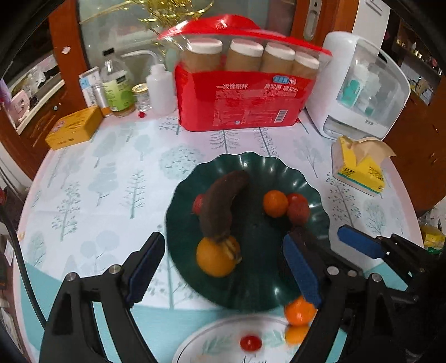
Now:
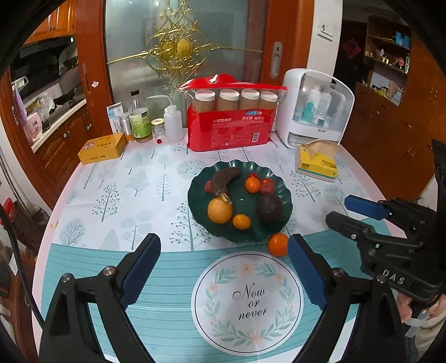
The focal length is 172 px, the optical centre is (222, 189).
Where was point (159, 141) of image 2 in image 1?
[142, 114]
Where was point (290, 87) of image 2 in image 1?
[336, 54]
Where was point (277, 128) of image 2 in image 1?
[308, 105]
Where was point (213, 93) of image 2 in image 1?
[219, 43]
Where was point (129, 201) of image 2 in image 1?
[90, 214]
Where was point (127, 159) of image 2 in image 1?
[97, 143]
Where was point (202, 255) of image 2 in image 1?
[186, 316]
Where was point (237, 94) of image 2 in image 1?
[259, 48]
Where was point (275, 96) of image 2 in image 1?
[316, 62]
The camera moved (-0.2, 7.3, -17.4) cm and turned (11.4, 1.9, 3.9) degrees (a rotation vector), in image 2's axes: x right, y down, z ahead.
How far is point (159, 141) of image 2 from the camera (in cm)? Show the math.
Same point in image 1: (142, 114)
Lens distortion: too large to triangulate
Depth by eye ≈ 56.8 cm
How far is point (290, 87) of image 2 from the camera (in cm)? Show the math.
Same point in image 1: (336, 54)
Lens distortion: too large to triangulate
Depth by eye ≈ 44.6 cm
